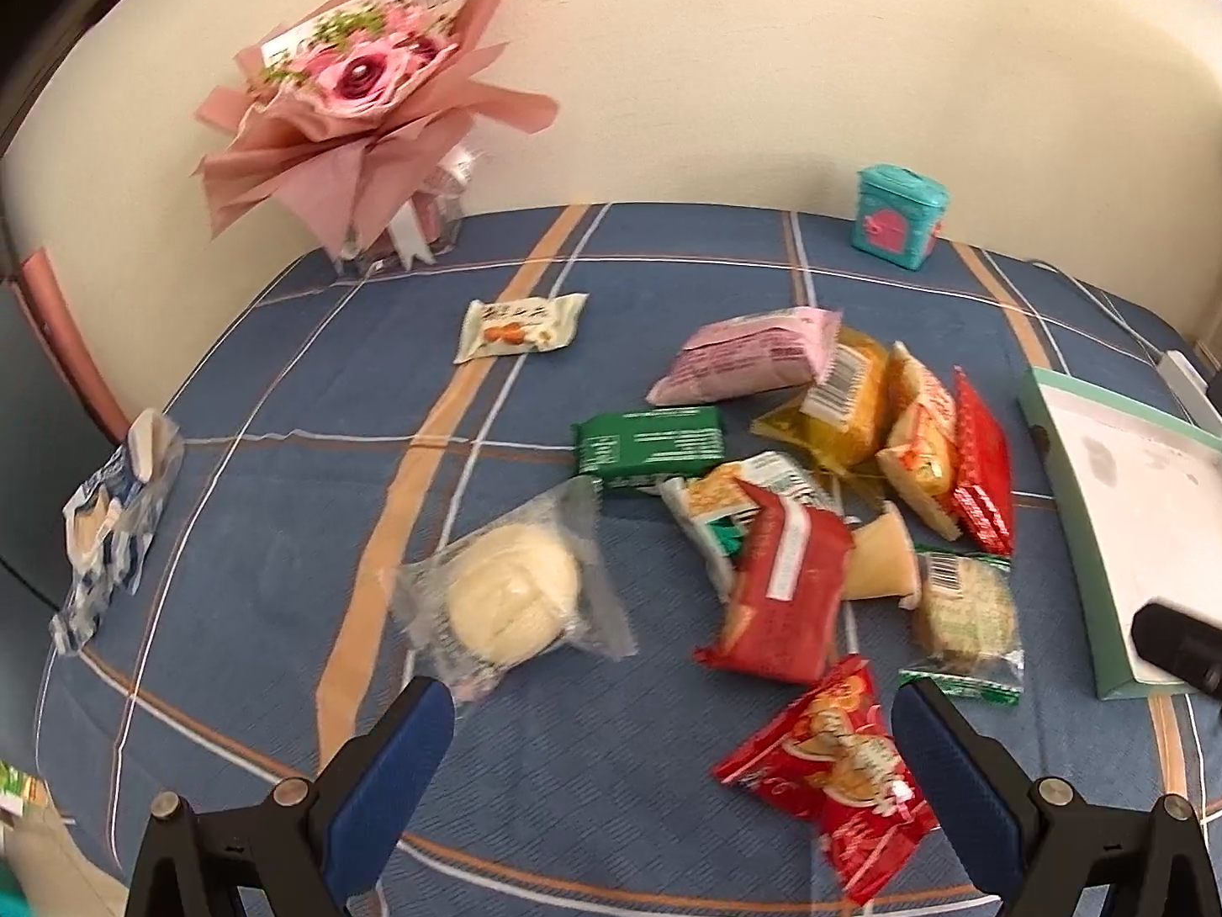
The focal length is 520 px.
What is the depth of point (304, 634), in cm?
21.5
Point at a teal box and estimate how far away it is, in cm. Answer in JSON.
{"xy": [899, 219], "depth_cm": 37.4}
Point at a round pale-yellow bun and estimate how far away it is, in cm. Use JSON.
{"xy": [511, 595], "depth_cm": 18.7}
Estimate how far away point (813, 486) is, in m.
0.236
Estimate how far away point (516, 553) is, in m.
0.190
